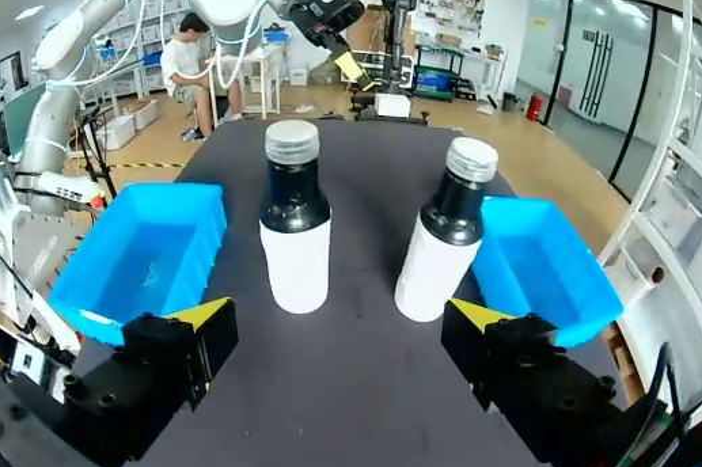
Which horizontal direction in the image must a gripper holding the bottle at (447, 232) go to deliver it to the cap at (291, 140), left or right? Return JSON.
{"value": "left"}
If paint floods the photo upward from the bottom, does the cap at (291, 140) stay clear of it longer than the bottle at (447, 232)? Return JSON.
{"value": "yes"}
